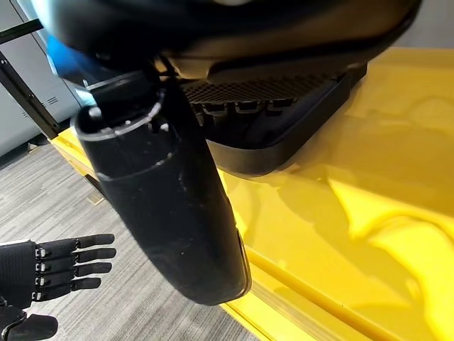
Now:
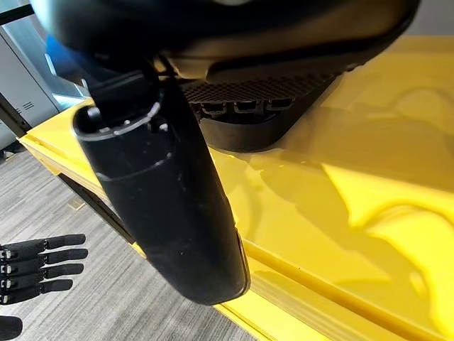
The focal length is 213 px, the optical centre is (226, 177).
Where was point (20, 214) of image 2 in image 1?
[42, 205]
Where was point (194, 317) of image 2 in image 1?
[206, 319]
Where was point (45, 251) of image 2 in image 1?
[77, 250]
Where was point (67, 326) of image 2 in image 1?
[83, 318]
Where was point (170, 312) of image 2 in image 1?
[182, 312]
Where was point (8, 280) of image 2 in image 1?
[42, 278]
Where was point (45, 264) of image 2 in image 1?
[76, 263]
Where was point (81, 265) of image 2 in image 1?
[110, 264]
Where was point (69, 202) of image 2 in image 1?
[89, 197]
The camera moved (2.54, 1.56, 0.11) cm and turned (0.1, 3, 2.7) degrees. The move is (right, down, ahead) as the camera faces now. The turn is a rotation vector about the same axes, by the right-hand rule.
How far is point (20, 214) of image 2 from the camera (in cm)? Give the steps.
Same point in image 1: (42, 205)
Lens distortion: small
Corrected for the turn = (42, 205) rotated by (-0.1, -3, -2.7) degrees = (23, 216)
Shift in x = 23 − 20 = 3 px, too small to triangulate
Depth by eye ≈ 135.4 cm
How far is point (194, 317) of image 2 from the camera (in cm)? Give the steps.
Same point in image 1: (206, 319)
Lens distortion: small
Corrected for the turn = (206, 319) rotated by (-0.1, -3, -2.7) degrees = (201, 321)
Shift in x = 201 − 194 = 7 px, too small to triangulate
Depth by eye ≈ 70.9 cm
